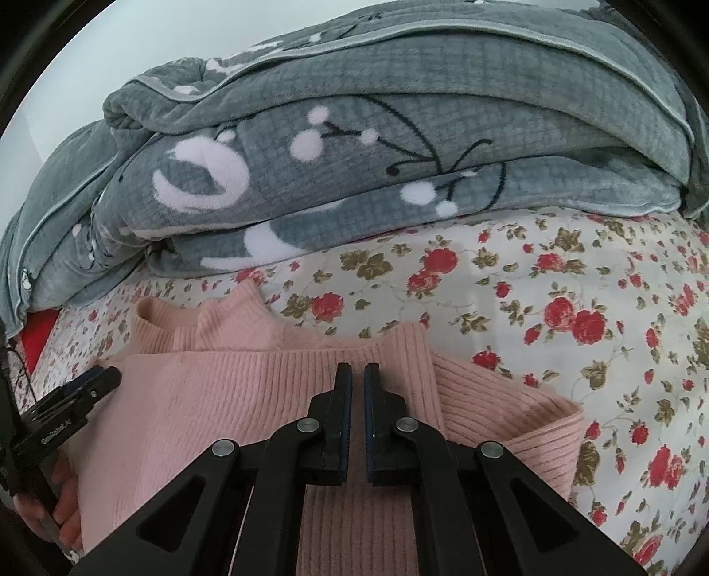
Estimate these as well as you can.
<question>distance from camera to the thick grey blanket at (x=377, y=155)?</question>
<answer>6.0 inches</answer>
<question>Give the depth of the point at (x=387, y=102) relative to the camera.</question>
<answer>5.2 inches</answer>
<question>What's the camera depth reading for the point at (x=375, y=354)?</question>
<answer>5.1 inches</answer>
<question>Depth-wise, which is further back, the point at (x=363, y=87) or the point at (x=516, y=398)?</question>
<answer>the point at (x=363, y=87)</answer>
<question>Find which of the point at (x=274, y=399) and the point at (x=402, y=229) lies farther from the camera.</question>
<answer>the point at (x=402, y=229)</answer>
